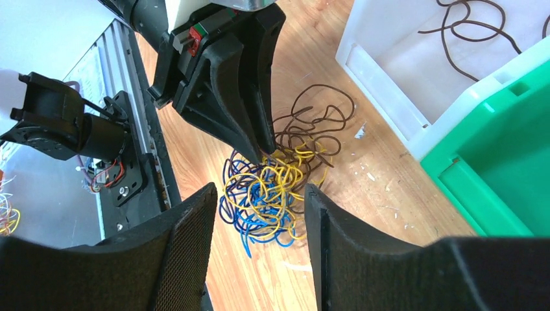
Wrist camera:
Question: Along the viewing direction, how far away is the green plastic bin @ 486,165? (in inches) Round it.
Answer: 8 inches

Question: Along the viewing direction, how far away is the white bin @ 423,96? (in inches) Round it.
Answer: 9 inches

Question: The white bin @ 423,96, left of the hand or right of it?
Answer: right

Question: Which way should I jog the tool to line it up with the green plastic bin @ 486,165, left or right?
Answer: right

